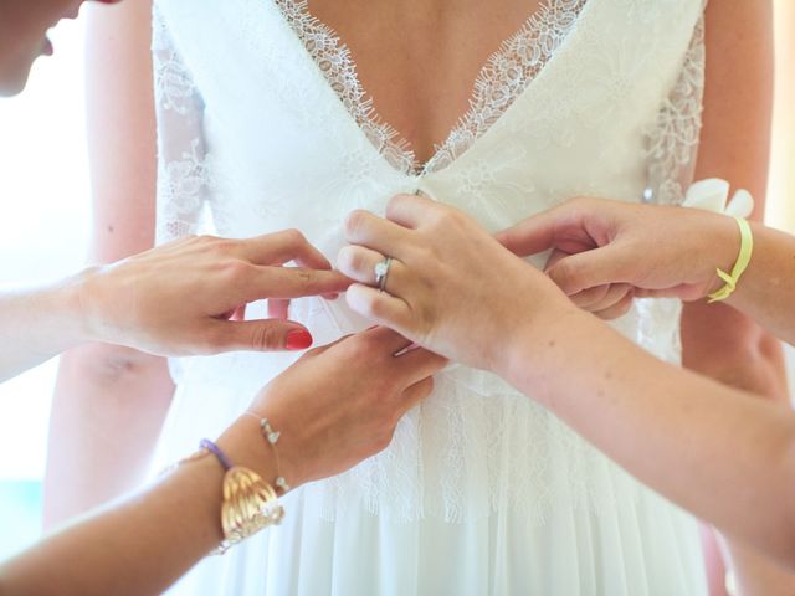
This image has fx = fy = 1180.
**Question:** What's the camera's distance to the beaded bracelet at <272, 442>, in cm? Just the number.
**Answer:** 69.1

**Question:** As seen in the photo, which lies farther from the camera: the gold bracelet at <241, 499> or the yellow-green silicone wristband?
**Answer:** yellow-green silicone wristband

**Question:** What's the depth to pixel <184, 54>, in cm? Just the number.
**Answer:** 76.8

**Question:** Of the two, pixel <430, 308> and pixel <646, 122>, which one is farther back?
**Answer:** pixel <646, 122>

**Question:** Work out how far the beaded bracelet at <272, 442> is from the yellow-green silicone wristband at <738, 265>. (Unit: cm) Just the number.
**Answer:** 31.5

